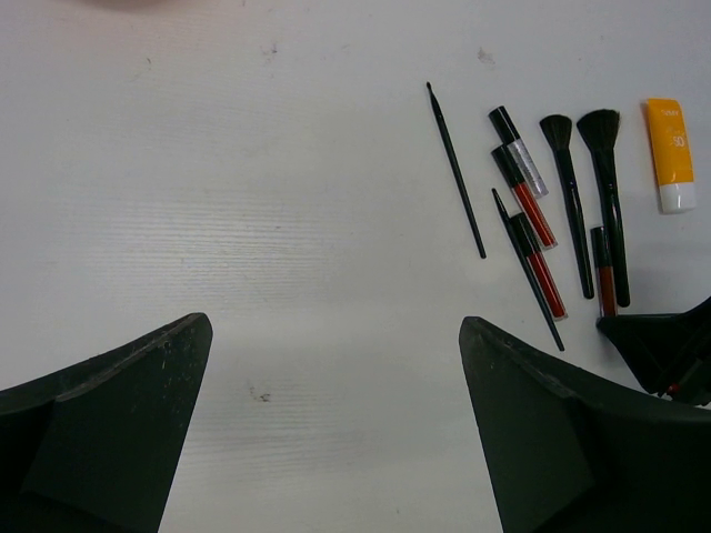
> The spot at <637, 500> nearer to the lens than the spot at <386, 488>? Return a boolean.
true
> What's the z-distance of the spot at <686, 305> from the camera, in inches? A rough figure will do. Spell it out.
seventeen inches
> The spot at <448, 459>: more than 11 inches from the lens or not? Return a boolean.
true
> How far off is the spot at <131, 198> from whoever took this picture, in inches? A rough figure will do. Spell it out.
twelve inches
